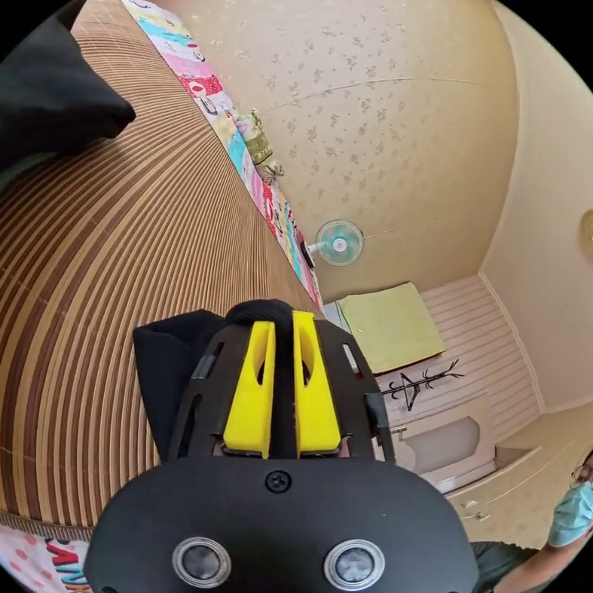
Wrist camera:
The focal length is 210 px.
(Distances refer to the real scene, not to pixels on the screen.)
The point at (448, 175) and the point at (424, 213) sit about 0.50 m from each other.
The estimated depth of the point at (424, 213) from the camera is 1.99 m.
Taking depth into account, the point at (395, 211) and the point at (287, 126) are 1.31 m apart.
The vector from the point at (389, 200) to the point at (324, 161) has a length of 0.77 m.
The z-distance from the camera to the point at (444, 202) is 1.87 m.
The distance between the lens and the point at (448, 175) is 1.64 m.
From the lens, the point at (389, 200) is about 1.89 m away.
